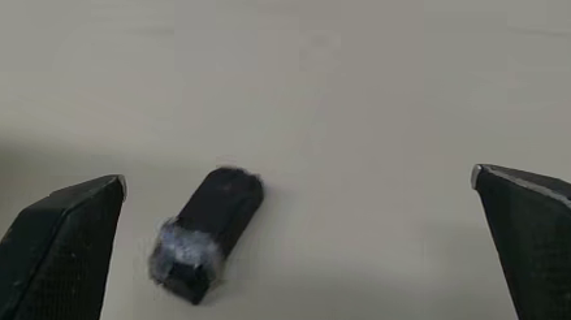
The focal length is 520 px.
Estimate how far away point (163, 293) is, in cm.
14.6
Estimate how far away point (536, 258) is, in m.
0.081
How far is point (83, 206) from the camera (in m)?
0.081
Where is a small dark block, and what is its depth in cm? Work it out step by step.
Pixel: (207, 232)
Endpoints: (169, 292), (237, 168)
Span in the image = sqrt((237 - 169)**2 + (292 - 168)**2) = 141 px
True span ~ 4.2 cm
Distance from the camera = focal length * true span / span in the image = 520 * 4.2 / 141 = 15.5 cm
